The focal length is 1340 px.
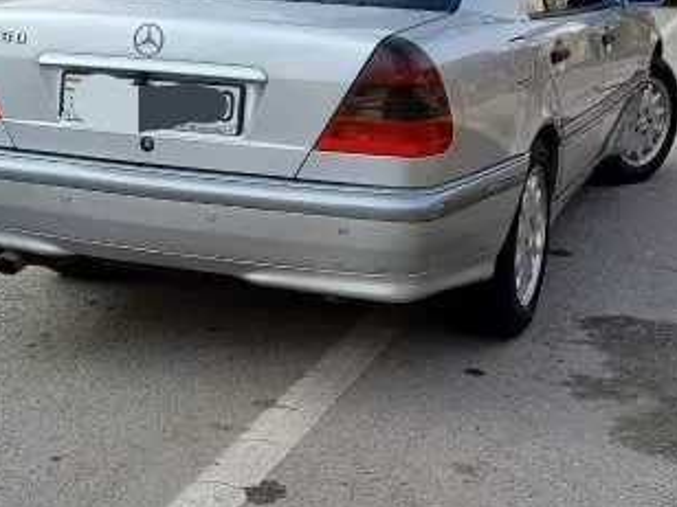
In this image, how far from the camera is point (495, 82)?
4.31 m

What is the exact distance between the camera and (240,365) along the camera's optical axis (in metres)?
4.46

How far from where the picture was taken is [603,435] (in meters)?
4.00

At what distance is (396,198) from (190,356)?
1055 millimetres

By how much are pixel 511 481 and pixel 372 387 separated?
749 millimetres

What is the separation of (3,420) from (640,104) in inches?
171

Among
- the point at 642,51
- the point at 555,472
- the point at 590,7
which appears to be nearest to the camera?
the point at 555,472

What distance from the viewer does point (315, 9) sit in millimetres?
4208

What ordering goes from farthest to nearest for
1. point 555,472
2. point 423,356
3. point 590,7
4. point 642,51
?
point 642,51, point 590,7, point 423,356, point 555,472

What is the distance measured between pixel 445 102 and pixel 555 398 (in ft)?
3.34

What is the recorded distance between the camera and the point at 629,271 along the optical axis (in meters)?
5.72

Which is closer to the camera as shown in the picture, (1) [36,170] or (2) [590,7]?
(1) [36,170]

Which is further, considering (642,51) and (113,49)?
(642,51)

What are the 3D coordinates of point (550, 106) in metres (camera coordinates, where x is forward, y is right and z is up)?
(4.92, 0.78, 0.54)

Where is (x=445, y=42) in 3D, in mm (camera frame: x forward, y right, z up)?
(4043, 323, 639)

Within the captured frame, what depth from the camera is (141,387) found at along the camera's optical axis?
13.9ft

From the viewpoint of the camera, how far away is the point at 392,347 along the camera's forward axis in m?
4.65

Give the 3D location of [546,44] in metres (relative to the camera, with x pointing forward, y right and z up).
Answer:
(4.88, 0.76, 0.76)

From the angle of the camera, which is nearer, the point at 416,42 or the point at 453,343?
the point at 416,42

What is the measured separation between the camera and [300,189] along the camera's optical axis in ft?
12.8

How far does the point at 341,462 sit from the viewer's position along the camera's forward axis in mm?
3736

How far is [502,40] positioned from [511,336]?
3.46ft

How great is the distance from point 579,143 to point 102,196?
226 cm
